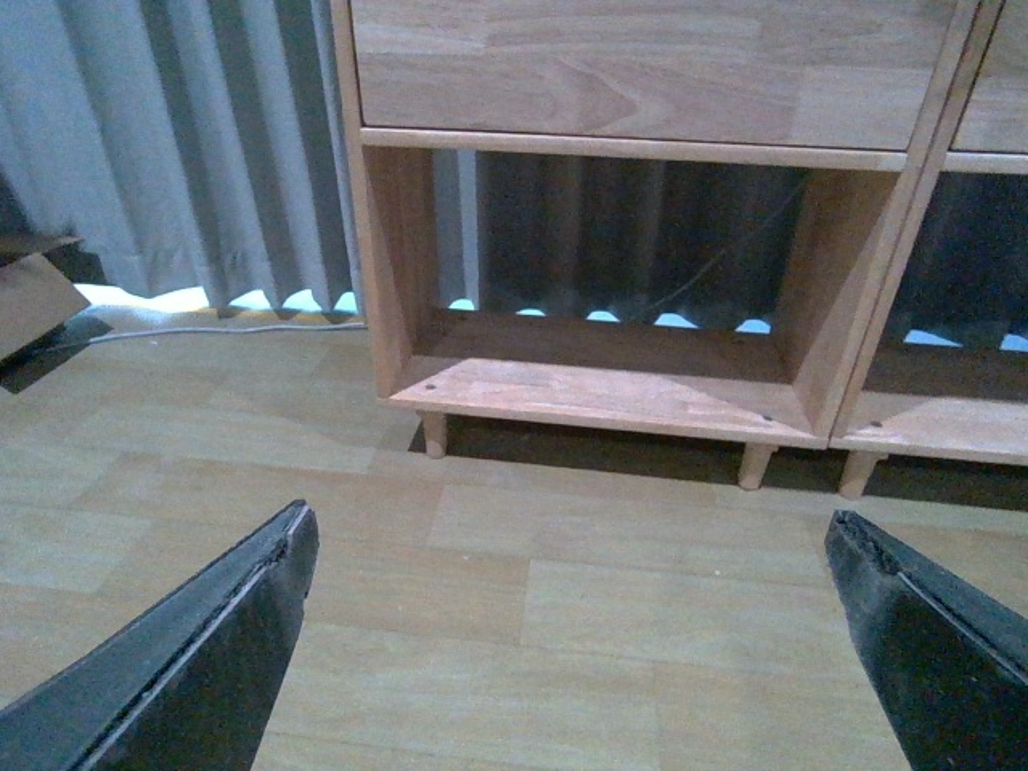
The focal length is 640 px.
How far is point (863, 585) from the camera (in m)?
0.092
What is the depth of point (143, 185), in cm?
111.9
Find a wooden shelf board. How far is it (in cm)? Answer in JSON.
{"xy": [519, 368], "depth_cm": 94.6}
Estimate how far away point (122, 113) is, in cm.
106.0
